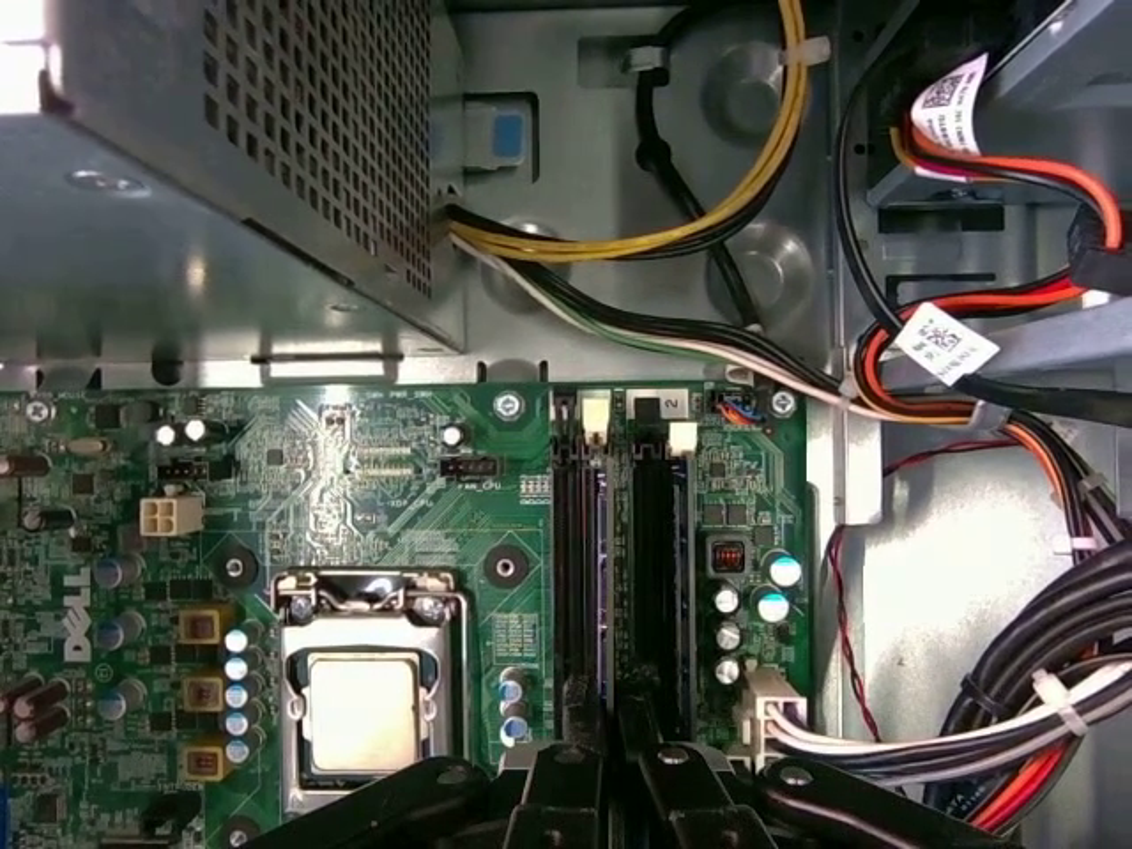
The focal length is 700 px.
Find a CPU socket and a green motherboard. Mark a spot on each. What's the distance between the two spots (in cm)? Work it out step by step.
CPU socket: at (375, 685), depth ≈ 18.4 cm
Green motherboard: at (179, 526), depth ≈ 18.4 cm
Difference across the image ≈ 6.7 cm
Depth difference = 18.4 - 18.4 = 0.0 cm
Straight-line distance = sqrt(difference across the image^2 + depth difference^2) = sqrt(6.7^2 + 0.0^2) = 6.7 cm
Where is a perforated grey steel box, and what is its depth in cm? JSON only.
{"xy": [230, 168], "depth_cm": 7.3}
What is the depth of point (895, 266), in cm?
18.9
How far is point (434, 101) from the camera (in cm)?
16.5
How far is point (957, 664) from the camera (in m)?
0.198
